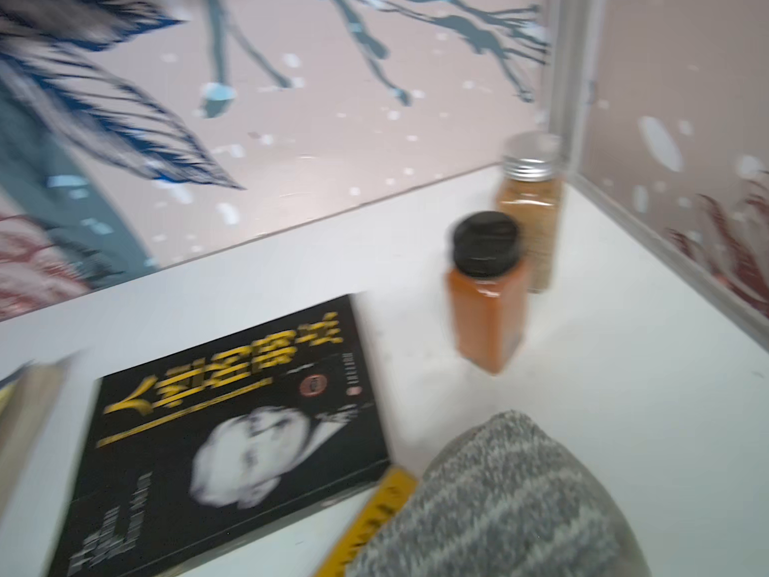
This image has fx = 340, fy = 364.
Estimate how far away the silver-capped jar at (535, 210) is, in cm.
23.9
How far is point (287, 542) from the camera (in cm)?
19.6
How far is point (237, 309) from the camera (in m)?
0.352
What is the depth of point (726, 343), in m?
0.225
